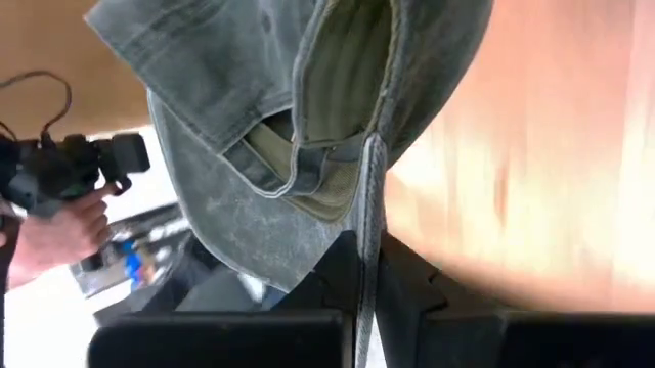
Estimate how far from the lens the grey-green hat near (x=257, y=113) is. Approximately 17.6 centimetres.
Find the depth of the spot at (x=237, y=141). Approximately 17.9 centimetres.
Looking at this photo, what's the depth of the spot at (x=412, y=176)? Approximately 30.8 centimetres.
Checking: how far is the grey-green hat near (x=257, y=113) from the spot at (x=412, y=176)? Approximately 17.9 centimetres.
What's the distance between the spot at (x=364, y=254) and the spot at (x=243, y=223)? Approximately 11.8 centimetres.
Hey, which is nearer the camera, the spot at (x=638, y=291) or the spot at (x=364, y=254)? The spot at (x=364, y=254).
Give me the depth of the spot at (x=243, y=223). Approximately 18.7 centimetres.
